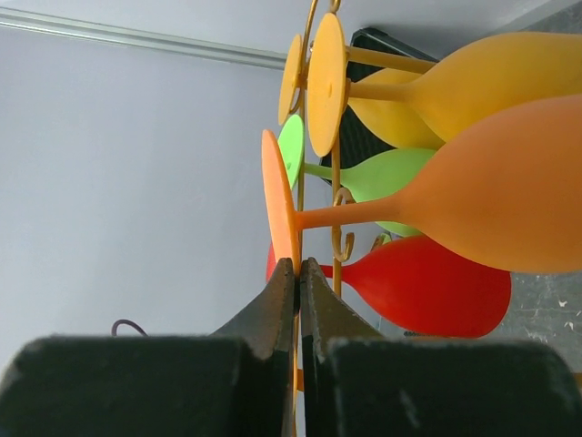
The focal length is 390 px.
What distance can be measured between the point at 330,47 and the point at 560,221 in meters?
0.13

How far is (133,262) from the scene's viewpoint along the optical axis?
92.6cm

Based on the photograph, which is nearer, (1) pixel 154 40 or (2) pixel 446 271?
(2) pixel 446 271

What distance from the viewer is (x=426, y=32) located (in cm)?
67.0

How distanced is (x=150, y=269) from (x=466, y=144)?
88.9 centimetres

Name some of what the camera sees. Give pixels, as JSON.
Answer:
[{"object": "matte orange wine glass", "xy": [556, 182]}]

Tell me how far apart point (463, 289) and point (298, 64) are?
0.697 ft

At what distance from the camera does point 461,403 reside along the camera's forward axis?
3.0cm

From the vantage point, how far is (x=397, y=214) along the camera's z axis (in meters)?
0.16

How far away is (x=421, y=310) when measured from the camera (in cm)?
28.0

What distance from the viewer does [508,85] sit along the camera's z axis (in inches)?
7.61

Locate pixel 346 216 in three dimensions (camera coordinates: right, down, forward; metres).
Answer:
(0.021, -0.001, 0.148)

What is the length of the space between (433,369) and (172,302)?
3.222ft

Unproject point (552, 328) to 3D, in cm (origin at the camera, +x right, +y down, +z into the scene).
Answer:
(30.8, 12.9, 44.9)

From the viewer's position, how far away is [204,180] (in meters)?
0.93

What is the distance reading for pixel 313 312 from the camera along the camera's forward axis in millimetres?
91

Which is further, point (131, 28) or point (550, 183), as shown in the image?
point (131, 28)
